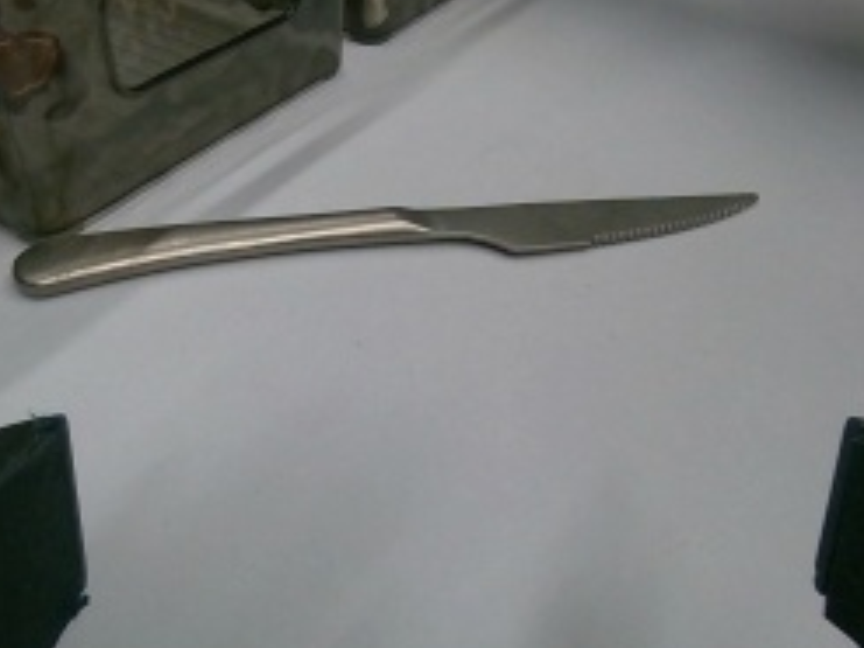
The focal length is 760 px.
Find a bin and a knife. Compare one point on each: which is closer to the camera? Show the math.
Bin: at (75, 78), depth ~ 19.4 cm
Knife: at (376, 239), depth ~ 22.3 cm
Comparison: 19.4 < 22.3
Closer: bin
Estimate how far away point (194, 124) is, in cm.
23.8
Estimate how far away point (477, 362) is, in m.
0.20
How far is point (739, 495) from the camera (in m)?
0.17
